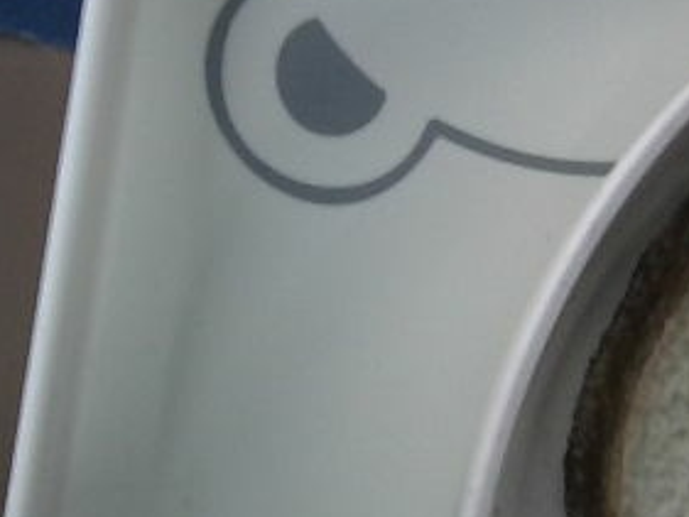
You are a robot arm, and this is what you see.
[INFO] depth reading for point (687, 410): 16 cm
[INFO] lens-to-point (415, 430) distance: 18 cm
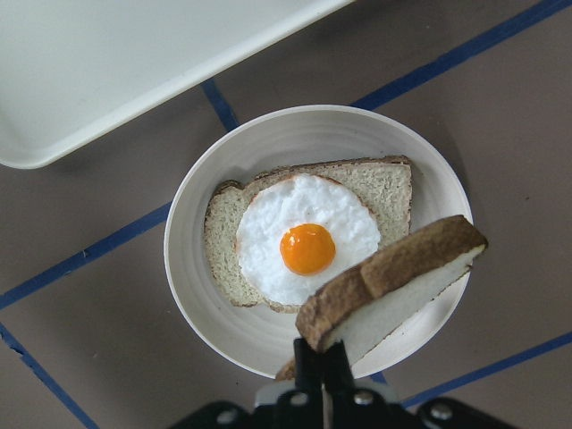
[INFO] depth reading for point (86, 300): 31 cm
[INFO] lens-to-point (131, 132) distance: 26 cm
